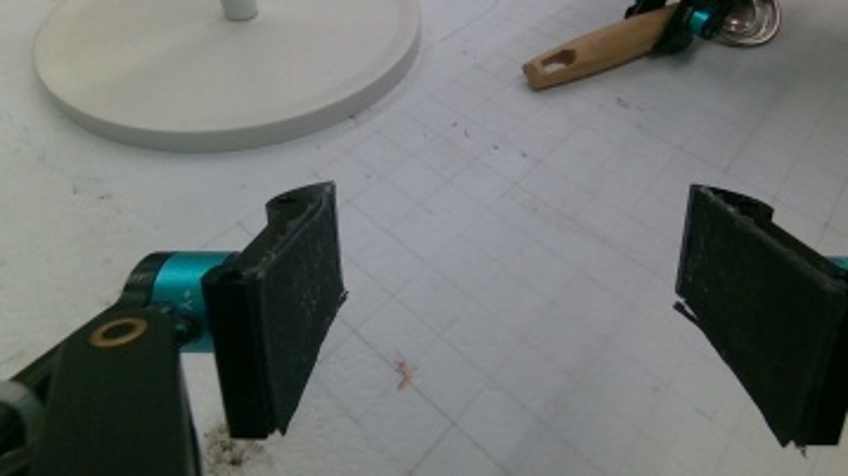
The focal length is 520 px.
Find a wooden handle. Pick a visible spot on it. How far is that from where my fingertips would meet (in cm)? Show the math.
Where the fingertips would meet: at (503, 225), depth ≈ 11.4 cm
Wooden handle: at (614, 43), depth ≈ 29.2 cm
Ahead = object depth - fingertip depth = 29.2 - 11.4 = 17.8 cm
Right of the fingertips ≈ 7.8 cm
Down from the fingertips ≈ -9.1 cm
Total distance = sqrt(ahead^2 + right^2 + down^2) = sqrt(17.8^2 + 7.8^2 + (-9.1)^2) = 21.5 cm
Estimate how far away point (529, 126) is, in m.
0.26
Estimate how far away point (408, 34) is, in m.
0.30
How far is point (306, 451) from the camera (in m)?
0.16
